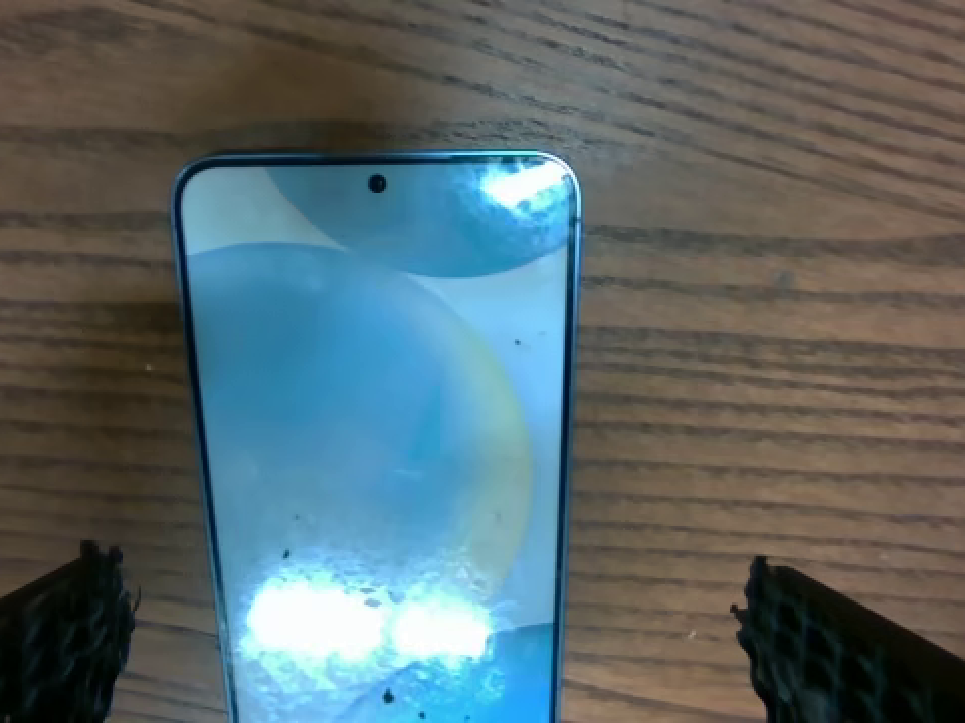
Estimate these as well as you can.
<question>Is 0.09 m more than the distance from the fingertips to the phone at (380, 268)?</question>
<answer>Yes.</answer>
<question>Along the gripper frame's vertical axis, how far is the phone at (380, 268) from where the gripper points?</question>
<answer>Up 0.034 m.</answer>
